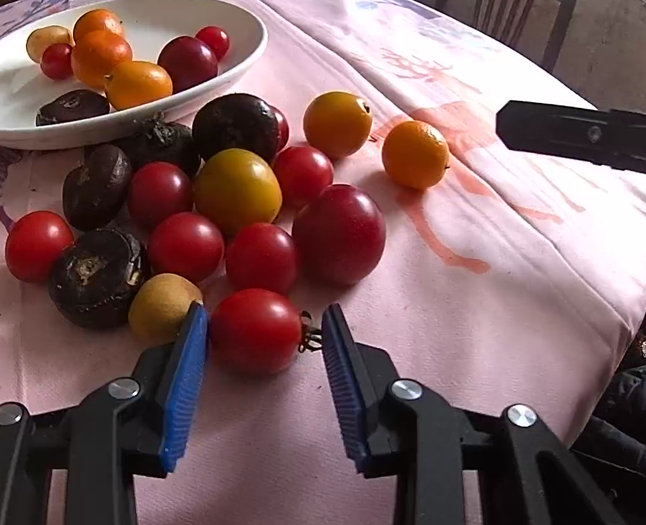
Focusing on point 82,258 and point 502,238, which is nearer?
point 82,258

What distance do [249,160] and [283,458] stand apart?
115mm

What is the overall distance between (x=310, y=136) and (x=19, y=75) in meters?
0.265

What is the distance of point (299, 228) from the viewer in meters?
0.149

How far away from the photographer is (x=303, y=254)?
149 millimetres

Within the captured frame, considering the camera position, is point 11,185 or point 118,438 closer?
point 118,438

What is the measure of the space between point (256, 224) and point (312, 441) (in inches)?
3.20

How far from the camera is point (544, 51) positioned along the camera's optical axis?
28.90 inches

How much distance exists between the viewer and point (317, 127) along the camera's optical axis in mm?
201

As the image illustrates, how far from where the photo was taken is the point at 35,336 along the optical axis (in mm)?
124

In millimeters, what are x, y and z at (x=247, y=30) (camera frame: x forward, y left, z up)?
(272, 56, 186)

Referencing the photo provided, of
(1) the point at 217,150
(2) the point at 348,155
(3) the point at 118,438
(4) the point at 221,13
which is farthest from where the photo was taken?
(4) the point at 221,13

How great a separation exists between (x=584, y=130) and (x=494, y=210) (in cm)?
9.6

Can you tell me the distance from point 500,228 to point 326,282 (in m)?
0.102

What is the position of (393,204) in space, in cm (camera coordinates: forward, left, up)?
(19.7, -3.7, 2.9)

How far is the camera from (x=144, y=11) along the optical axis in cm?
30.3

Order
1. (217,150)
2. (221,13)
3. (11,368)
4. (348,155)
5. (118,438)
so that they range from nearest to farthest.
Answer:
(118,438) → (11,368) → (217,150) → (348,155) → (221,13)

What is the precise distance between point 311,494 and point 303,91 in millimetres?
251

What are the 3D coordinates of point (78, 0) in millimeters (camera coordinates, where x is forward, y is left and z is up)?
(398, 353, 386)

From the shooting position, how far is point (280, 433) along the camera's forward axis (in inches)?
4.60

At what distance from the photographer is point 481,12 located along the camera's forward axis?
78.8 cm

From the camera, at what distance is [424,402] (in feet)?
0.256

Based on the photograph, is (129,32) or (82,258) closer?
(82,258)
